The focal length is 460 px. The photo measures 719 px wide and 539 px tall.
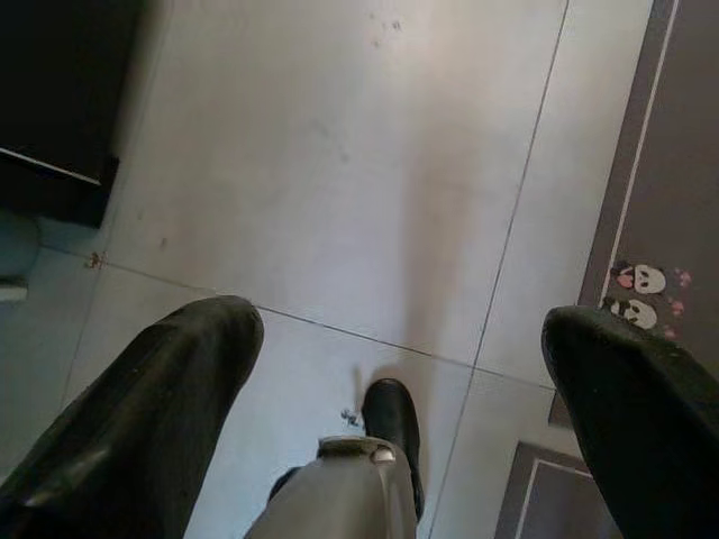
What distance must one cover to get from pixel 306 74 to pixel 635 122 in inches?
17.71

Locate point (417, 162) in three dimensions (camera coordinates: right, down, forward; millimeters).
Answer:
(79, -141, 628)

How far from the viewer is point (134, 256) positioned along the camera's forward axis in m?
0.68

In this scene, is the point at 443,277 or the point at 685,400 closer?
the point at 685,400

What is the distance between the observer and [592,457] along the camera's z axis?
0.09m

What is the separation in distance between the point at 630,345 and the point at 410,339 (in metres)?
0.57

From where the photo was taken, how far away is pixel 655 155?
597 mm

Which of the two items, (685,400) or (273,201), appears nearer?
(685,400)

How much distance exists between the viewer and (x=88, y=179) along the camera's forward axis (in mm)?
668

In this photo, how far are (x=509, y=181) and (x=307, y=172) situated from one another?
27.9 centimetres

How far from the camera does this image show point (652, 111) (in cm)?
59.8

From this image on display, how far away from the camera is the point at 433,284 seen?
2.065ft

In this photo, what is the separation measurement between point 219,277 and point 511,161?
0.44 m

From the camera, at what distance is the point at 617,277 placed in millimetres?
603

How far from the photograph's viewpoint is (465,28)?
616 millimetres

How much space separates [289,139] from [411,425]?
0.43 metres

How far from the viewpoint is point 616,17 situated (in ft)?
1.99

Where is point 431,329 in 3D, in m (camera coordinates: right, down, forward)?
(0.100, 0.090, 0.631)

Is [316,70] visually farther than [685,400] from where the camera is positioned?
Yes

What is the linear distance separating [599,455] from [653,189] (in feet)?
2.07

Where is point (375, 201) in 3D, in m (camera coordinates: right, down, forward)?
(0.022, -0.087, 0.635)
